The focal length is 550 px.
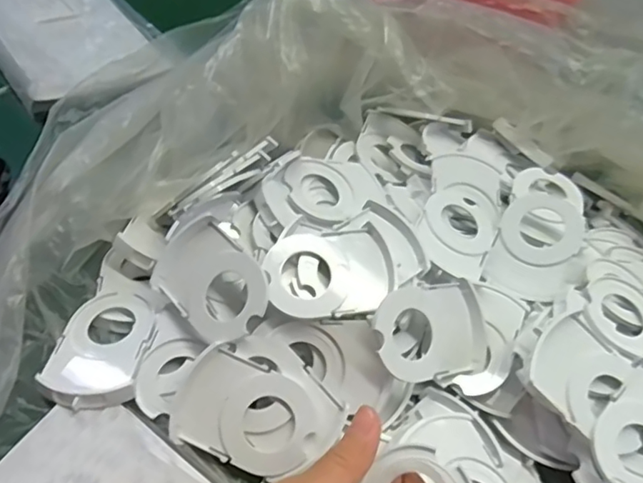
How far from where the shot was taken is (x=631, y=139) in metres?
0.445

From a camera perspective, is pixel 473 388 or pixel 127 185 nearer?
pixel 473 388

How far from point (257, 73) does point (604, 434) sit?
0.327 m

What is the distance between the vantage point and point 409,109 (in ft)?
1.473

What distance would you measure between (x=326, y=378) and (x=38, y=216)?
0.202m

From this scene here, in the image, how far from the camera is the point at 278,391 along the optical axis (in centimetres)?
31.8

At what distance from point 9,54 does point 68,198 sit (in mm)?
255

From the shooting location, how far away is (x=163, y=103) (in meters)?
0.413

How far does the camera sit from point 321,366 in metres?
0.329

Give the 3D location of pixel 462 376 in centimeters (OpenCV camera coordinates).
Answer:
(8.6, 8.2, 33.7)

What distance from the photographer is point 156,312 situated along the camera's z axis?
357 mm

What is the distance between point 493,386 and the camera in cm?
33.0

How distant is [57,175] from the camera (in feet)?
1.158

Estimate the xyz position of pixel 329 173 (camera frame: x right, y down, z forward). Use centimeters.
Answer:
(0.6, -4.9, 39.4)

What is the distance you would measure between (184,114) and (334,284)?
16.8 centimetres

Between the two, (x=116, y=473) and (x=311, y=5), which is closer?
(x=116, y=473)

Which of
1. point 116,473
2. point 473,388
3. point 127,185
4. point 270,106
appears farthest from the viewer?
point 270,106

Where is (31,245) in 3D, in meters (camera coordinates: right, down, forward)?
(-0.174, 0.002, 0.333)

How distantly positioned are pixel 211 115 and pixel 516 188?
23.6 centimetres

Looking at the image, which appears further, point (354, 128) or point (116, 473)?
point (354, 128)

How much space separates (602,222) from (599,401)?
0.634 ft

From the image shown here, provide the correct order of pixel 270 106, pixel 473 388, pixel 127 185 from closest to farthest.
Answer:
1. pixel 473 388
2. pixel 127 185
3. pixel 270 106

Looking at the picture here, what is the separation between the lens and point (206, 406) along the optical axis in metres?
0.316
